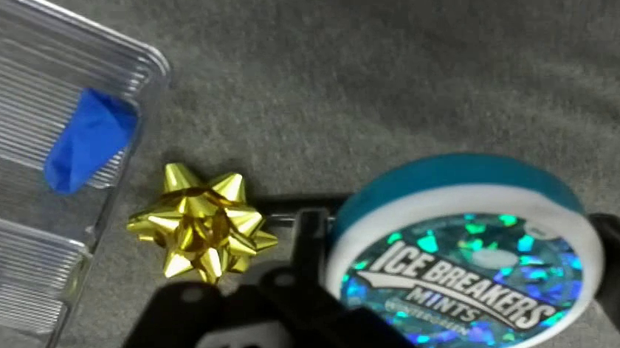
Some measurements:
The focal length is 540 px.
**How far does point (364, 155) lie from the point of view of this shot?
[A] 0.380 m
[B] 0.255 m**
B

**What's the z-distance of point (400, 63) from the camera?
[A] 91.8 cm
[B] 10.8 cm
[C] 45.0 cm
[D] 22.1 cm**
D

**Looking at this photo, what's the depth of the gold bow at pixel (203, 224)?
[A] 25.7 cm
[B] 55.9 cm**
A

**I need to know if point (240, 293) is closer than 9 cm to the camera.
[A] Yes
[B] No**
B

